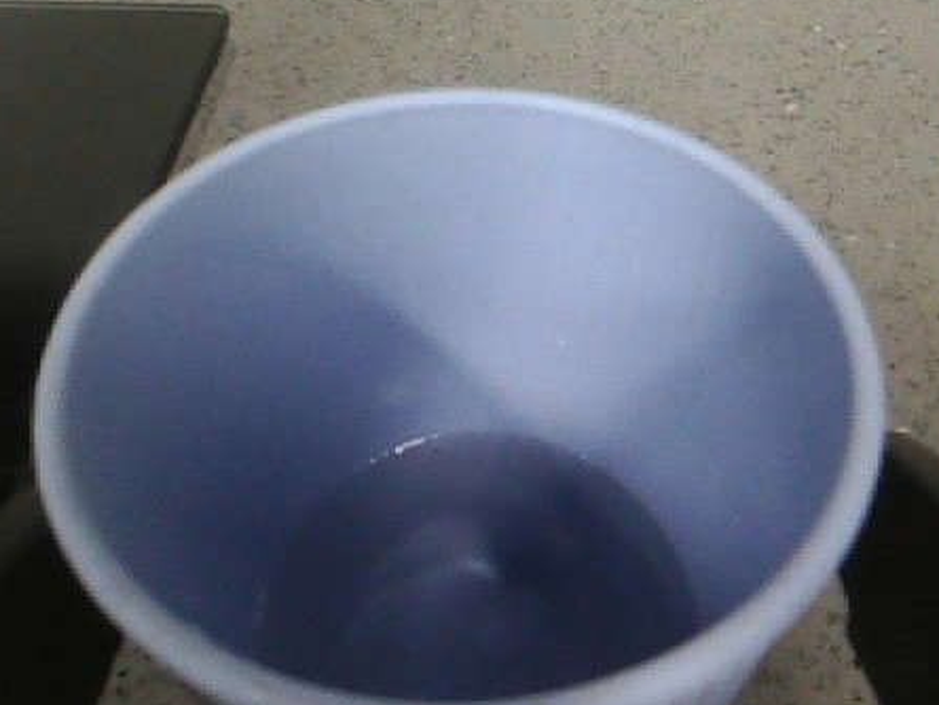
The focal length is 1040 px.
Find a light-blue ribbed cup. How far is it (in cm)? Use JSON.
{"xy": [388, 272], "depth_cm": 12.8}
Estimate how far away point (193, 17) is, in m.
0.35
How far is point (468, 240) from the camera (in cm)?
12.8
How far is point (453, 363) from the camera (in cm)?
13.8
